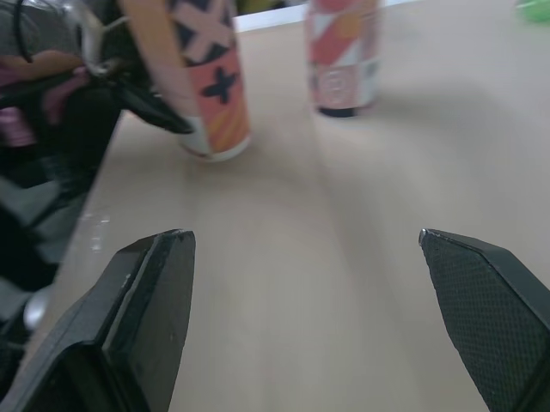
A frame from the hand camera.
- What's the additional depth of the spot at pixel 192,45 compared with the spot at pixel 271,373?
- Roughly 0.058 metres farther from the camera.
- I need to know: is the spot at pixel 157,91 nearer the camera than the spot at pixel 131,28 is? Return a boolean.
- false
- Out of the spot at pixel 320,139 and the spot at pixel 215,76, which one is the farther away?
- Looks like the spot at pixel 320,139.
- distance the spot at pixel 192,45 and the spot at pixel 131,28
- approx 0.045 metres
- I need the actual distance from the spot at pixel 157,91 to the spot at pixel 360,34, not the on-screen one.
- The distance is about 0.172 metres.
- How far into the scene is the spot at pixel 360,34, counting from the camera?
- 0.276 metres, roughly.
